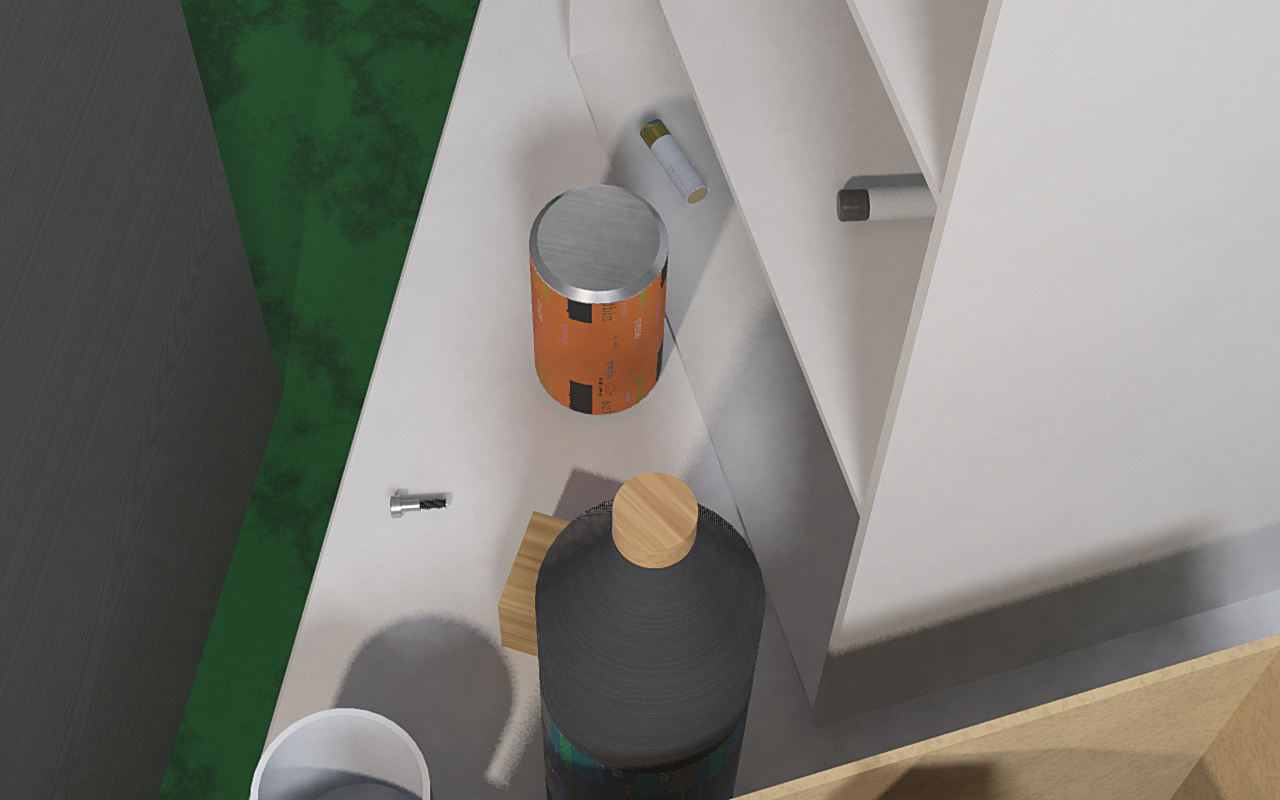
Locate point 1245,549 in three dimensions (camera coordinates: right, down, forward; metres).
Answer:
(0.281, 0.069, 1.047)

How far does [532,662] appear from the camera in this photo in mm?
1094

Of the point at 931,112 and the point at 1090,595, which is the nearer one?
the point at 931,112

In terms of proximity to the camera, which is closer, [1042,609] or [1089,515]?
[1089,515]

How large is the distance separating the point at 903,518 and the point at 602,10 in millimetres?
450

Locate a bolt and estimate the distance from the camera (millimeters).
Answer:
[413, 505], 1123 millimeters

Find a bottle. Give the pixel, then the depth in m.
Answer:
(647, 648), 0.823 m

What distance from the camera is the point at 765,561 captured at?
111.4 centimetres

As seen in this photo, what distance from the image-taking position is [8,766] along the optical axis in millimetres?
1574

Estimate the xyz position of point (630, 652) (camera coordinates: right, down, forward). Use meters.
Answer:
(-0.003, 0.092, 0.825)

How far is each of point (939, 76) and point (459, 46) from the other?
172.4cm

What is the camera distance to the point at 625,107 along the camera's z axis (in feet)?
4.064

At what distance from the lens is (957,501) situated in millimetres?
881

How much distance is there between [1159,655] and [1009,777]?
0.214 metres

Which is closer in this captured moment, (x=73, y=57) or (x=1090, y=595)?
(x=1090, y=595)

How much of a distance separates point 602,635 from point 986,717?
322 millimetres

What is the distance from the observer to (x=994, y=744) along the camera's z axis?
0.866 metres

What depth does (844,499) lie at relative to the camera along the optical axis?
113.0 cm

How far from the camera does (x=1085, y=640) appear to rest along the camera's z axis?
3.585 ft
